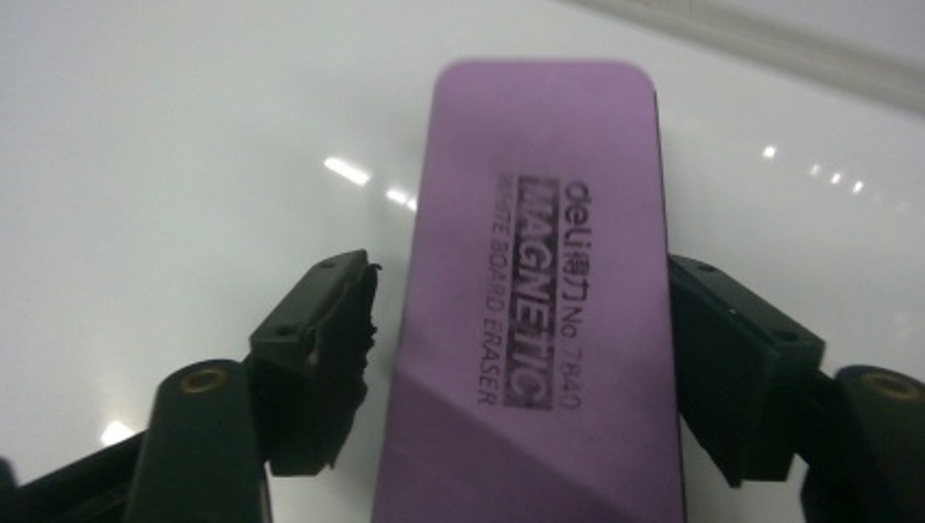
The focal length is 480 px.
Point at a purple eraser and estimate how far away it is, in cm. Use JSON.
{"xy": [531, 428], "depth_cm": 8.3}
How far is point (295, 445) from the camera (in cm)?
7.1
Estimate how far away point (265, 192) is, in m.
0.136
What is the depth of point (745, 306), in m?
0.071
